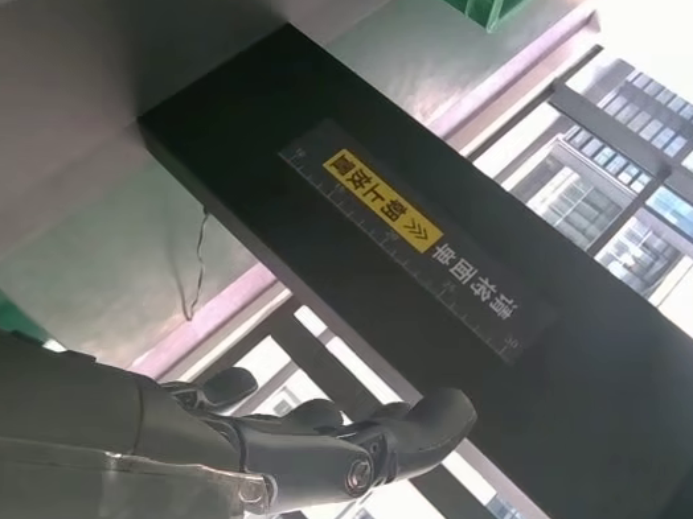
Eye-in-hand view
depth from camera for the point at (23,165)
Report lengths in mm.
Depth: 320 millimetres.
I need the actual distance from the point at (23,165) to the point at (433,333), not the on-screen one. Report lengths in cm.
Around 25.1 centimetres.
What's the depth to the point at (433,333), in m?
The depth is 0.305 metres.
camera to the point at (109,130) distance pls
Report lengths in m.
Roughly 0.351 metres from the viewpoint.
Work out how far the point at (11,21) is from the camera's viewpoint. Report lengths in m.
I'd say 0.258 metres.
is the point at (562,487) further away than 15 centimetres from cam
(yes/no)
Yes.
